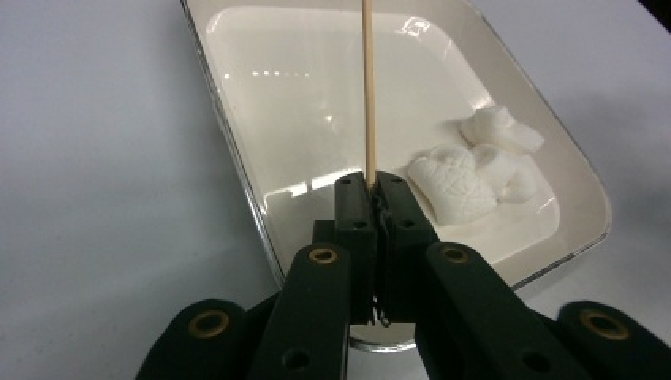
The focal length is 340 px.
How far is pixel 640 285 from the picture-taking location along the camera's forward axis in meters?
0.16

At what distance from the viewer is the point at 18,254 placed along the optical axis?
0.08 meters

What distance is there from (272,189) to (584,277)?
137 mm

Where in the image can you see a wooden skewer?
(367, 87)

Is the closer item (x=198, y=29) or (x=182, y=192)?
(x=182, y=192)

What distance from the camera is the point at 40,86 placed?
0.10 metres

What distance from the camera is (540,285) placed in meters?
0.14

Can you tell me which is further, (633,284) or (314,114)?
(633,284)

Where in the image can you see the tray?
[238,149]

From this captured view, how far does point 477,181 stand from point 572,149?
69 millimetres

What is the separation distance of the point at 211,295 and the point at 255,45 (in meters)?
0.10

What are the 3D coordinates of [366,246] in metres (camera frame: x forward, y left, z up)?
(0.063, -0.006, -0.010)

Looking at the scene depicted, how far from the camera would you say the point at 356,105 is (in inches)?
5.65

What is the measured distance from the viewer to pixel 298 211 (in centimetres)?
11.2

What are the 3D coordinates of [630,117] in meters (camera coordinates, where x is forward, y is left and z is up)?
(0.232, -0.201, 0.049)

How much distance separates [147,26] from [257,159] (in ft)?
0.22

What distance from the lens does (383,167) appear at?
13.3cm

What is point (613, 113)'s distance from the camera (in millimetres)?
226
